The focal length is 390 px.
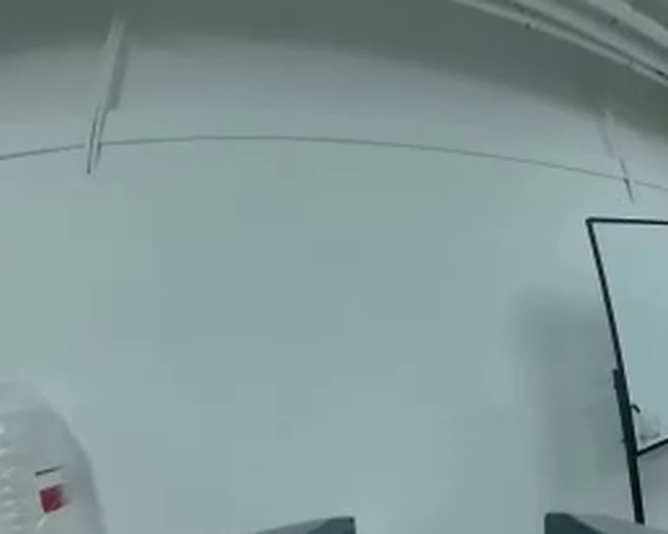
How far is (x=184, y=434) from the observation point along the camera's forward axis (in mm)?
1067

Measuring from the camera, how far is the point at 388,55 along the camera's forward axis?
166.7 cm

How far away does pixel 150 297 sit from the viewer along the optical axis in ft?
3.83

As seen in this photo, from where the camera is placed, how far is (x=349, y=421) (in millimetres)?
1147

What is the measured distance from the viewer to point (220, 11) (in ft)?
5.16

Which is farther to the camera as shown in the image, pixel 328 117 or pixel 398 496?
pixel 328 117

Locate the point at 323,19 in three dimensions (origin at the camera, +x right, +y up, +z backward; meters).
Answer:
(-0.092, 1.106, -1.667)

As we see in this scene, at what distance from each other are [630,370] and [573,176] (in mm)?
1058

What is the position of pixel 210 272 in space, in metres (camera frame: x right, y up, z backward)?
(-0.380, -0.011, -1.224)

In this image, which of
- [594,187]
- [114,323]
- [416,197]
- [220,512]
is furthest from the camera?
[594,187]

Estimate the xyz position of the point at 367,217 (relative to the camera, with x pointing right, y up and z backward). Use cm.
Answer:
(11.3, 17.3, -137.4)

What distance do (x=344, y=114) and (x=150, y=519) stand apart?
4.905ft

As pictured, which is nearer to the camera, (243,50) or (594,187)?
(243,50)

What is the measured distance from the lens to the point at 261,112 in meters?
1.44

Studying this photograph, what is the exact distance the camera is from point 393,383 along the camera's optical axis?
1.21 m

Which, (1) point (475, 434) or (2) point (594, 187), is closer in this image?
(1) point (475, 434)

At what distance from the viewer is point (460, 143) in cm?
157.3

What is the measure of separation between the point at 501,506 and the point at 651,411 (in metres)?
0.65

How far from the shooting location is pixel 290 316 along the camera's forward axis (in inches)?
48.07

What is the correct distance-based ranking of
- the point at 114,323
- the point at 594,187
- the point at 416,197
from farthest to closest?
1. the point at 594,187
2. the point at 416,197
3. the point at 114,323

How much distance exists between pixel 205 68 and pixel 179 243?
0.71m

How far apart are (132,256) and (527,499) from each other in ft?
5.15

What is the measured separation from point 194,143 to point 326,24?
83.0 cm
